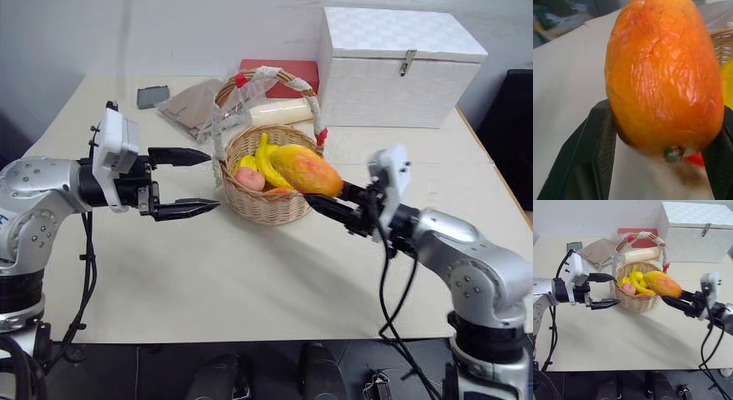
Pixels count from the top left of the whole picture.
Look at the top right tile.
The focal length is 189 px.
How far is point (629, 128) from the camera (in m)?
0.07
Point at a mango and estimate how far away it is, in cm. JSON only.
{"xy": [664, 67], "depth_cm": 6.3}
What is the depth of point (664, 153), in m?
0.07
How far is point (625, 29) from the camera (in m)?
0.08
